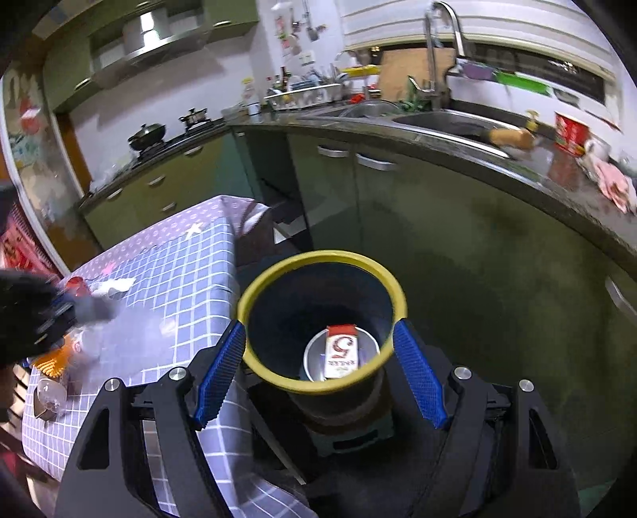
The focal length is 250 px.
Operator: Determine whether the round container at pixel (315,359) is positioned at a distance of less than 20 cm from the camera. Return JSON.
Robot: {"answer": false}
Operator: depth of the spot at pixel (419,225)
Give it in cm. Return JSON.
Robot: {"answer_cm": 53.7}
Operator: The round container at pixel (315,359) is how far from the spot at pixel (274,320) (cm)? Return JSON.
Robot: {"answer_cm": 10.3}
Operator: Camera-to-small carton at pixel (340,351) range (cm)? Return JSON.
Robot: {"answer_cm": 40.5}
